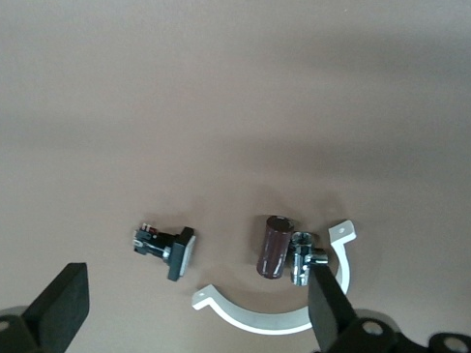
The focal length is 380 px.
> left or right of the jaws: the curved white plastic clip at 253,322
Right
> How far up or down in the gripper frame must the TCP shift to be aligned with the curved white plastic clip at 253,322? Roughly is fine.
Down by 0.17 metres
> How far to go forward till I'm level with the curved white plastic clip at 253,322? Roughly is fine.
Approx. 0.25 metres
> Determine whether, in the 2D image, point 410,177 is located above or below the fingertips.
Above
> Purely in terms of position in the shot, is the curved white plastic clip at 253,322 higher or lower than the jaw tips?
Lower
